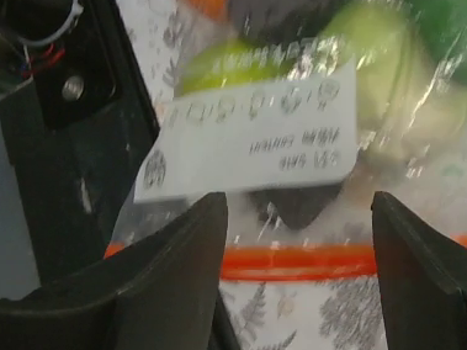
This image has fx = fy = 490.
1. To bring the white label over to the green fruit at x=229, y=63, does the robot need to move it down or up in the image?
up
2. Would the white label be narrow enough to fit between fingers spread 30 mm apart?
no
